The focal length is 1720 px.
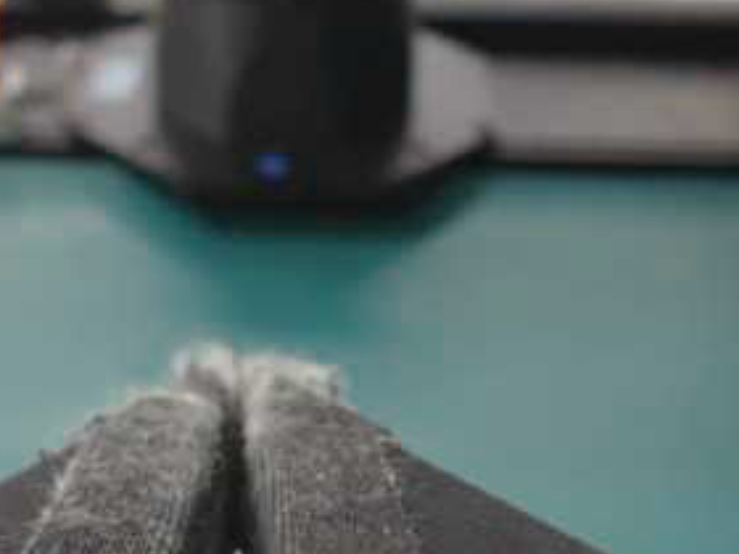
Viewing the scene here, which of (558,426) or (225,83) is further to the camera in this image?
(225,83)

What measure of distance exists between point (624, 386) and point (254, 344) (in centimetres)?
14.3

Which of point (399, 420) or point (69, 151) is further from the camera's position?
point (69, 151)

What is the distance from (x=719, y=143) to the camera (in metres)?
0.824

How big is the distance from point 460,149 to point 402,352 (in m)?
0.127

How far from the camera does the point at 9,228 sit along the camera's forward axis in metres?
0.741

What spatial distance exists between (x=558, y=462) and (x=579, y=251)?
0.155 metres

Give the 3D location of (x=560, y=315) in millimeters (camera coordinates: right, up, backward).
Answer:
(78, -16, -703)

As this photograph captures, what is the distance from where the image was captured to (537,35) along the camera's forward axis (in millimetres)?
907

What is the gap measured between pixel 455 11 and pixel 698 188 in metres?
0.170

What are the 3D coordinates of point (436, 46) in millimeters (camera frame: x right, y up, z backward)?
(33, 113, -853)

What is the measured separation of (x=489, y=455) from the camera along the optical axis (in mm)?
618

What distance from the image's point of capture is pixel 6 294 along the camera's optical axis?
0.694 meters

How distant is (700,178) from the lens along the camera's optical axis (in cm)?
82.0

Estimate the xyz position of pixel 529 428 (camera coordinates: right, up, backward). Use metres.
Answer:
(0.059, -0.056, -0.634)

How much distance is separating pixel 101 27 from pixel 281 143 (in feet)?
0.610

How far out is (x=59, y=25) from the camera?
879mm

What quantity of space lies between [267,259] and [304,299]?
0.035m

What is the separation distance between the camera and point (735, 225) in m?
0.781

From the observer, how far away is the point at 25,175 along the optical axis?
78.4cm
